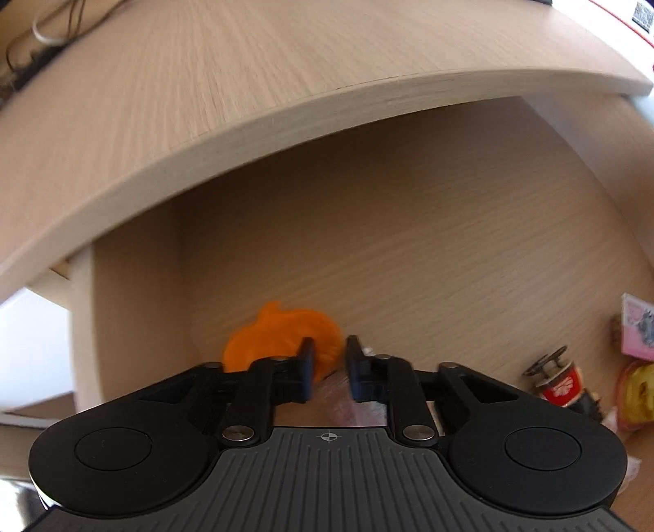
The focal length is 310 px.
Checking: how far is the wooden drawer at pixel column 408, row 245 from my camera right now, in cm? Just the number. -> 21.8
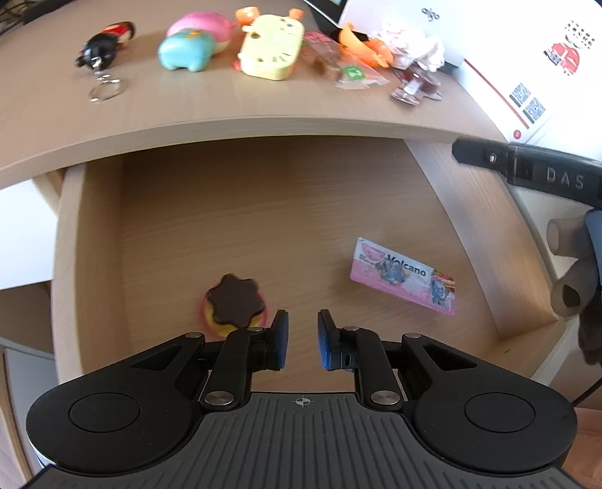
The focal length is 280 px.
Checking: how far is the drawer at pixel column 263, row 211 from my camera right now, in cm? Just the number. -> 27.4
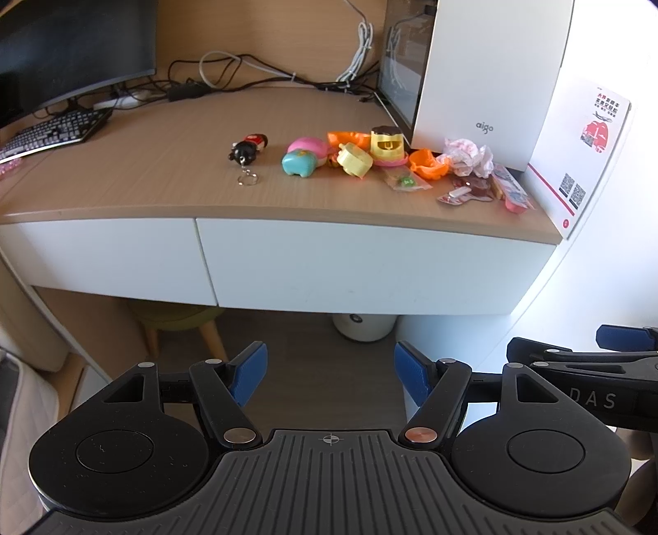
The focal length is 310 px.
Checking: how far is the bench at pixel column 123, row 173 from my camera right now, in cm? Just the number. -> 35.1
